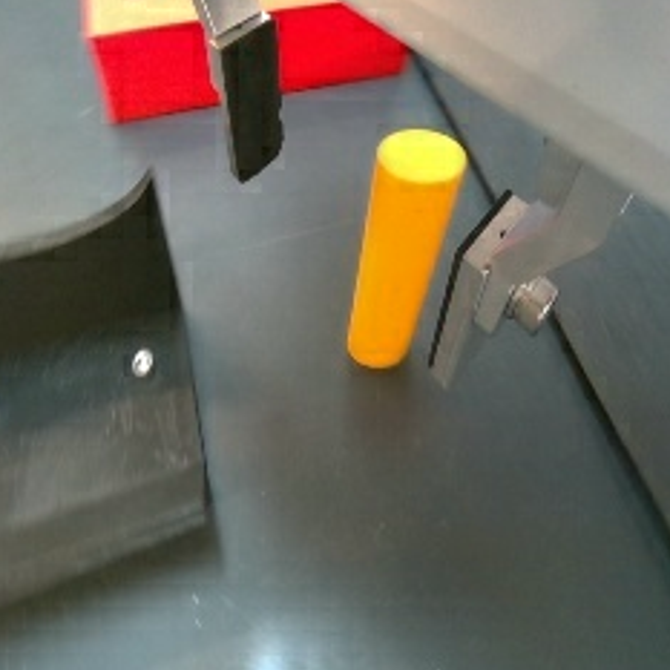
From this vantage point, how far off is the spot at x=521, y=375?
[1] 696 mm
[2] 255 mm
[3] 154 mm
[4] 421 mm
2
The spot at x=458, y=87 vs the spot at x=257, y=340: is the first one nearer the camera?
[1] Yes
[2] No
2
What depth does the camera see the spot at x=562, y=329 at?
[1] 579 mm
[2] 120 mm
[3] 54 mm
[4] 263 mm
4
Depth of the spot at x=657, y=251 from the viewer?
[1] 236 mm
[2] 747 mm
[3] 420 mm
[4] 1328 mm
1
Identify whichever of the spot at x=50, y=50 and the spot at x=527, y=99 lies farther from the camera.
[1] the spot at x=50, y=50
[2] the spot at x=527, y=99
1
